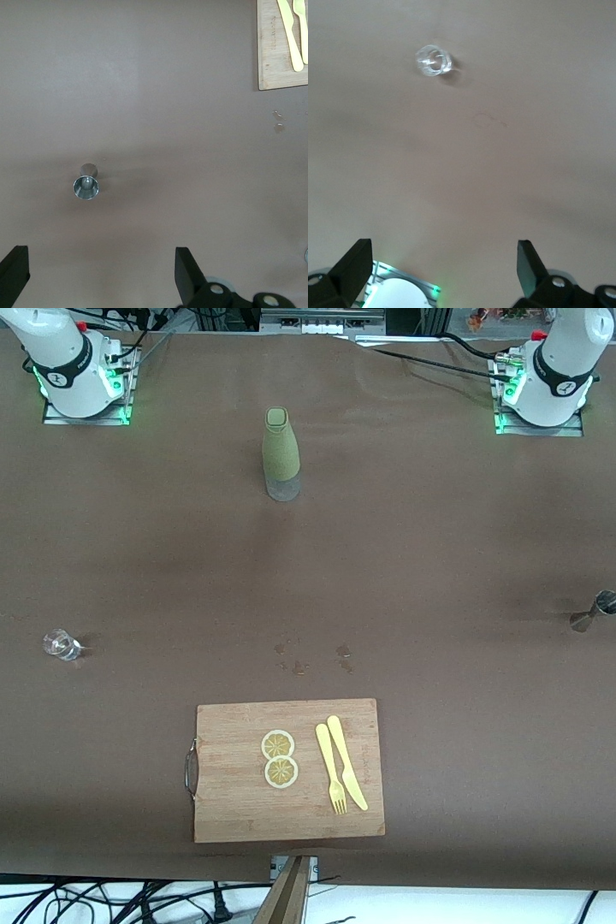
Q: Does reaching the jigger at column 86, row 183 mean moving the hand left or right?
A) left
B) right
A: A)
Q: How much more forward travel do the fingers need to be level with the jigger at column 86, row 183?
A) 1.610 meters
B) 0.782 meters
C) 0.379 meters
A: C)
